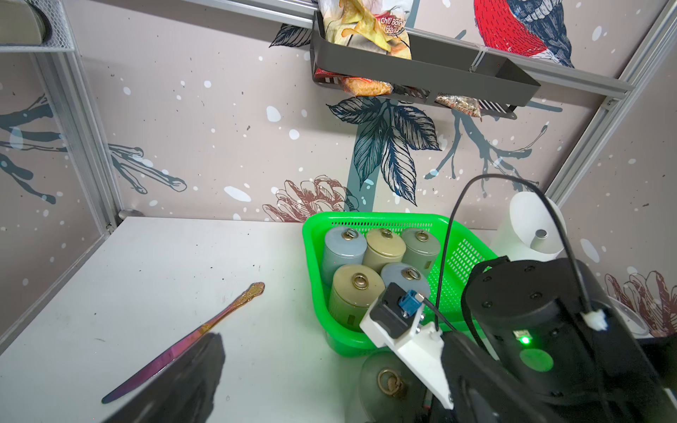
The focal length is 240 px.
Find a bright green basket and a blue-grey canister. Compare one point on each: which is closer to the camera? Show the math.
Bright green basket: at (469, 251), depth ≈ 51.0 cm
Blue-grey canister: at (344, 241), depth ≈ 42.6 cm
Comparison: 42.6 < 51.0
Closer: blue-grey canister
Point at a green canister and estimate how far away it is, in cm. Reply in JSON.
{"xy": [421, 253], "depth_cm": 45.6}
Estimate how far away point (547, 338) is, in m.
0.132
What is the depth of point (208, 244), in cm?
50.4
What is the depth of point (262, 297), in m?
0.419
